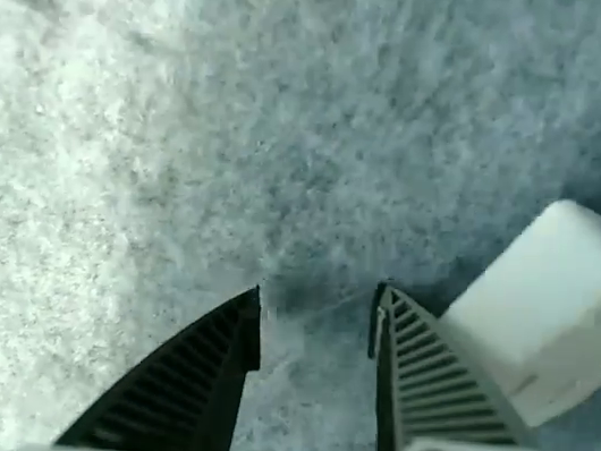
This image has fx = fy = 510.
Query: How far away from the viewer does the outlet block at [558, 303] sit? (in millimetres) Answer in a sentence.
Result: The estimated depth of the outlet block at [558, 303] from the camera is 96mm.
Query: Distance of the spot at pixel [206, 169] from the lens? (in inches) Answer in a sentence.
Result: In camera coordinates, the spot at pixel [206, 169] has a depth of 4.5in.
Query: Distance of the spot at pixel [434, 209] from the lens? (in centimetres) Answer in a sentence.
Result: The distance from the camera to the spot at pixel [434, 209] is 11.5cm.
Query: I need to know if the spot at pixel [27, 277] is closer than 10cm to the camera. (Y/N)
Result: N.
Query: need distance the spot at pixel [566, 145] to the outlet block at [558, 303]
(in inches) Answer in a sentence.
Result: distance from the spot at pixel [566, 145] to the outlet block at [558, 303] is roughly 1.3in
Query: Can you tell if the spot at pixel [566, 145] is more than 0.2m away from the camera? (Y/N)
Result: N.
